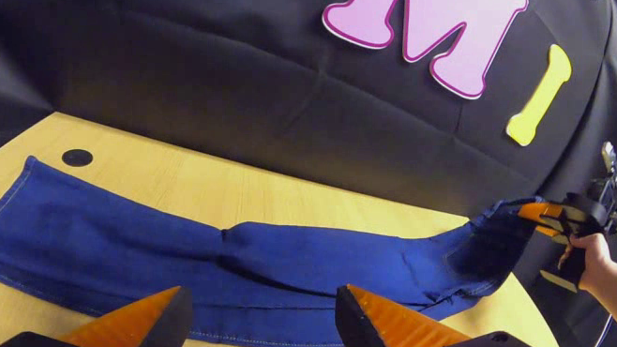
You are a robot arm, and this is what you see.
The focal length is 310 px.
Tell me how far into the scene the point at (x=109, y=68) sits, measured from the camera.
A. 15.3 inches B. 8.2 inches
A. 15.3 inches
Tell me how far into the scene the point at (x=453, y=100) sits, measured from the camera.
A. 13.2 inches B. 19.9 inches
B. 19.9 inches
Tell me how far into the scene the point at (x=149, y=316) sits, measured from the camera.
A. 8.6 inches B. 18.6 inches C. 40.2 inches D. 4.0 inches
D. 4.0 inches
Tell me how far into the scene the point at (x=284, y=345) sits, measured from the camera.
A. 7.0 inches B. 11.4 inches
B. 11.4 inches
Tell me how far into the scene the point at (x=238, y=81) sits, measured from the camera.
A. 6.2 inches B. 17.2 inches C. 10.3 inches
B. 17.2 inches
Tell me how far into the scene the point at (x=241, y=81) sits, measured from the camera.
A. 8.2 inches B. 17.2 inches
B. 17.2 inches
